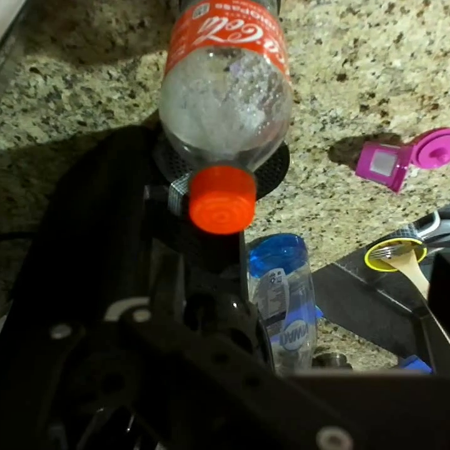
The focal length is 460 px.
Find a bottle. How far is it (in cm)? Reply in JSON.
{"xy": [227, 91], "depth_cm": 21.9}
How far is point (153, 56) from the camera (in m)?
0.39
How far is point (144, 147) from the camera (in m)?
0.44
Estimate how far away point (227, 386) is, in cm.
8.3
